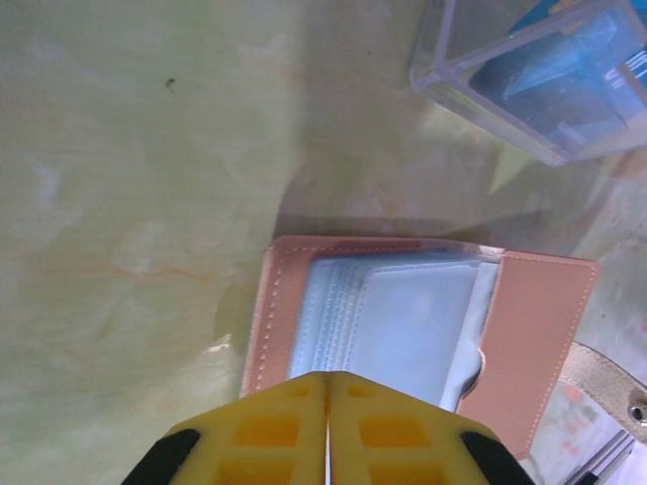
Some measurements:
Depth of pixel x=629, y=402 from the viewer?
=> Roughly 6.4 inches.
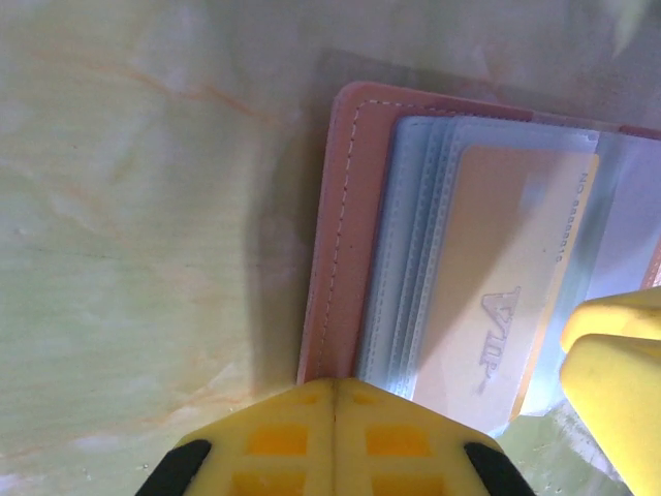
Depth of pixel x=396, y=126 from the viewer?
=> Roughly 3.1 inches.
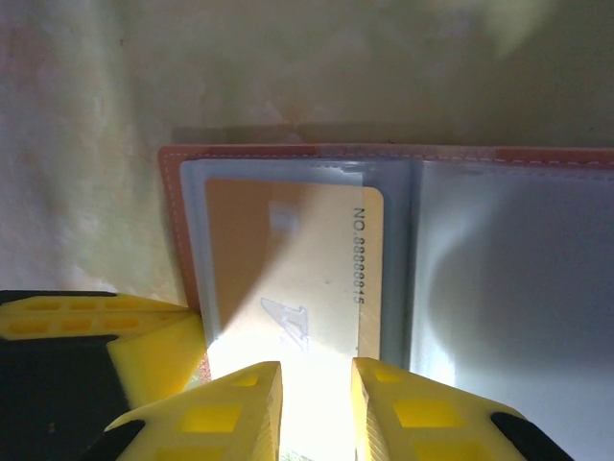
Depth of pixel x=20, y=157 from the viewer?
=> Roughly 7.2 inches.
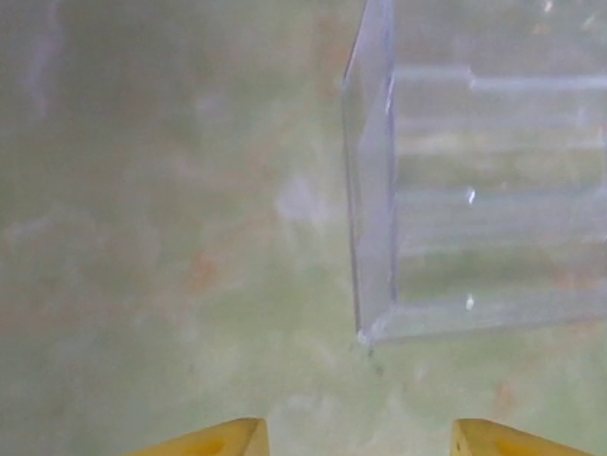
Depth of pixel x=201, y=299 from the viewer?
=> Roughly 8.2 inches.
